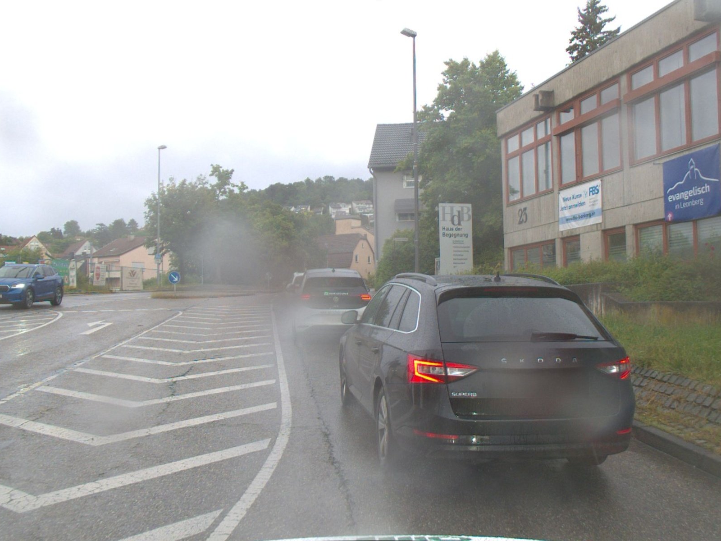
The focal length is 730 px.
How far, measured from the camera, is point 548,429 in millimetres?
4418

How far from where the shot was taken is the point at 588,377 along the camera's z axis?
4413 mm

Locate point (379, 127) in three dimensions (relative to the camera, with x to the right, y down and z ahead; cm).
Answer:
(131, -942, 5039)

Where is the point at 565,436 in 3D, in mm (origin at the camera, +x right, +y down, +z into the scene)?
(1245, 955, 4389)

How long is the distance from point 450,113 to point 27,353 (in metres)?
21.1

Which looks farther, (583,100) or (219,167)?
(219,167)

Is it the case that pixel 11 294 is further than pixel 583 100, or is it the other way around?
pixel 11 294

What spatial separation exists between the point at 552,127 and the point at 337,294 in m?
11.8

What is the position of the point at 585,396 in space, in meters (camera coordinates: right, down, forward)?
(1.39, 0.74, 4.45)

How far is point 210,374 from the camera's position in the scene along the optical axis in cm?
1080

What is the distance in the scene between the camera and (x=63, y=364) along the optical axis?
1199 centimetres

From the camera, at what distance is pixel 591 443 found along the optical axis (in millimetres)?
4353

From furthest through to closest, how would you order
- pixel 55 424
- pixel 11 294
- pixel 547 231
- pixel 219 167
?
pixel 219 167 → pixel 11 294 → pixel 547 231 → pixel 55 424

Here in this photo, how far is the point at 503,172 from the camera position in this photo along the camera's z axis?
27.0m

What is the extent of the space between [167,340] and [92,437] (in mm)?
9662

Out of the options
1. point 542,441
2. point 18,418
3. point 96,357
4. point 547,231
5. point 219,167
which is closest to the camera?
point 542,441

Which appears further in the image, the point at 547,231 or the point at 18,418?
the point at 547,231

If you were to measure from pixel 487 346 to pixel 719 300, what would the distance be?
36.8 ft

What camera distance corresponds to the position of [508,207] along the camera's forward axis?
26695 millimetres

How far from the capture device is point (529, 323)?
4.51 m

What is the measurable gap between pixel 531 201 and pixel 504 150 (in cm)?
282

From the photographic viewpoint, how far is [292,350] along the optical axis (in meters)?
14.7

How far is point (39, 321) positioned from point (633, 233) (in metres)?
17.3
